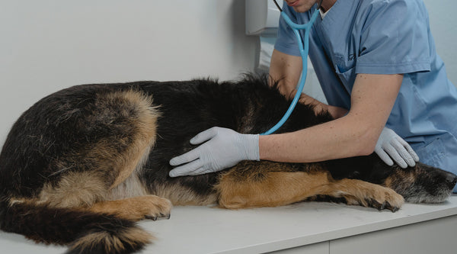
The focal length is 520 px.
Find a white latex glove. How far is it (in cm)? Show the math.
Position in the image: (215, 152)
Edges: (170, 164), (258, 139)
Size in pixels = √((258 - 170)² + (164 - 139)²) = 91 px
Real size ≈ 20.0 cm
Distance from the camera = focal length · real size / size in pixels = 520 · 20.0 / 91 = 114.3 cm
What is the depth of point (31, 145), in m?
1.038
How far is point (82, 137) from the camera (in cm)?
107.1
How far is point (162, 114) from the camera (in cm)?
115.6
